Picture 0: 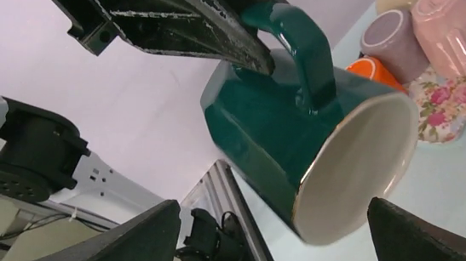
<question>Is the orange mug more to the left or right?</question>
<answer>right</answer>
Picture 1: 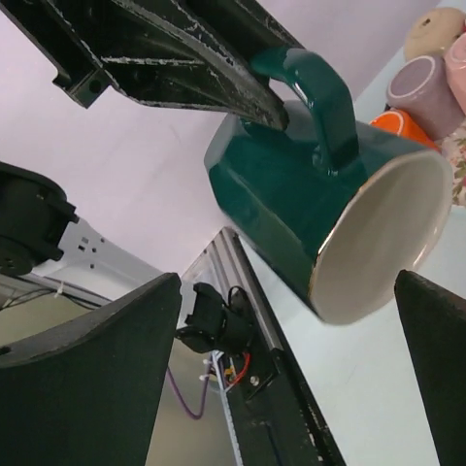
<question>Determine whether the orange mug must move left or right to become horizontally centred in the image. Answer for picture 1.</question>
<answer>left</answer>
